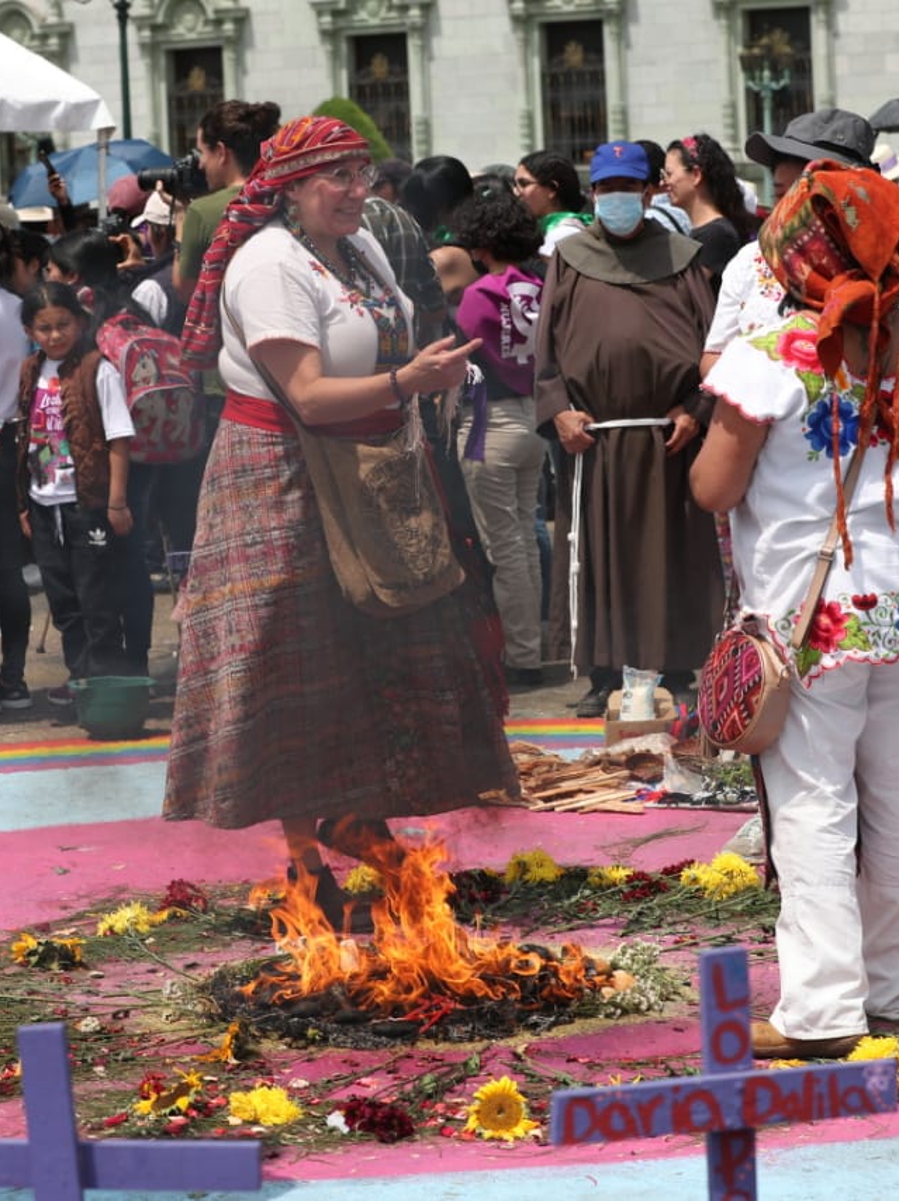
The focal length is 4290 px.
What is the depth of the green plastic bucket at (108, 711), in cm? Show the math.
Endpoints: (72, 701), (150, 701)
Real span ~ 30.0 cm
Span in the image = 150 - 72 = 78 px
Distance from the camera = focal length * real span / span in the image = 4290 * 30.0 / 78 = 1650.0 cm
